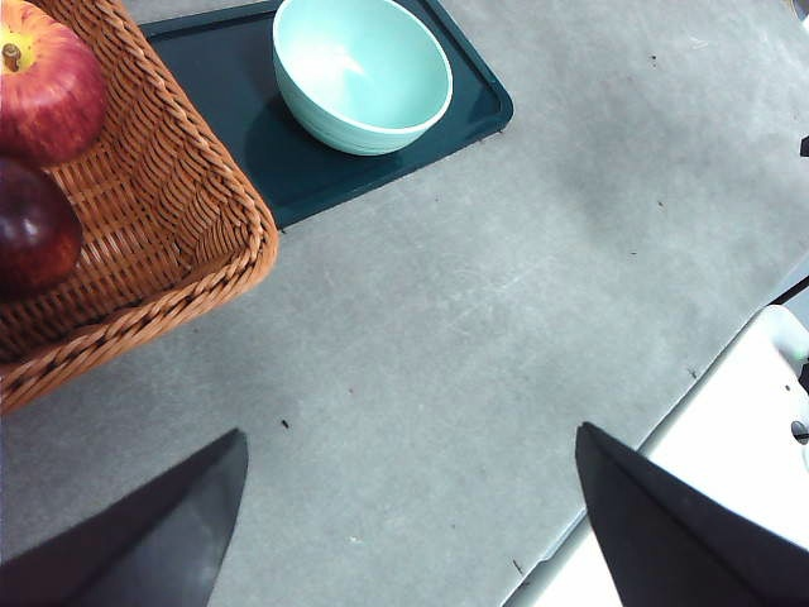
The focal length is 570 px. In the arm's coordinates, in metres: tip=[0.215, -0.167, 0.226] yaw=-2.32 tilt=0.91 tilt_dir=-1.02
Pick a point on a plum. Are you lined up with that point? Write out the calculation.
Plum: at (37, 228)
Spot straight below the gripper: (283, 549)
Gap right in the picture: about -0.129 m
Gap up in the picture: about 0.115 m
Picture right, in the arm's axes = (cos(yaw), sin(yaw)) = (cos(-2.32), sin(-2.32)) = (-0.681, -0.732)
Picture up, in the arm's axes = (-sin(yaw), cos(yaw)) = (0.732, -0.681)
Move = gap right * picture right + gap up * picture up = -0.129 * (-0.681, -0.732) + 0.115 * (0.732, -0.681) = (0.172, 0.016) m
Target = tip + move = (0.215, -0.167) + (0.172, 0.016) = (0.387, -0.151) m
Distance to move = sqrt(0.172^2 + 0.016^2) = 0.173 m
Lined up (within 0.02 m)? 0.173 >= 0.02, so no
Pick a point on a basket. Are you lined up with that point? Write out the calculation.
Basket: at (191, 166)
Spot straight below the gripper: (283, 549)
Gap right in the picture: about -0.076 m
Gap up in the picture: about 0.176 m
Picture right, in the arm's axes = (cos(yaw), sin(yaw)) = (cos(-2.32), sin(-2.32)) = (-0.681, -0.732)
Picture up, in the arm's axes = (-sin(yaw), cos(yaw)) = (0.732, -0.681)
Move = gap right * picture right + gap up * picture up = -0.076 * (-0.681, -0.732) + 0.176 * (0.732, -0.681) = (0.181, -0.064) m
Target = tip + move = (0.215, -0.167) + (0.181, -0.064) = (0.396, -0.231) m
Distance to move = sqrt(0.181^2 + (-0.064)^2) = 0.192 m
Lined up (within 0.02 m)? 0.192 >= 0.02, so no
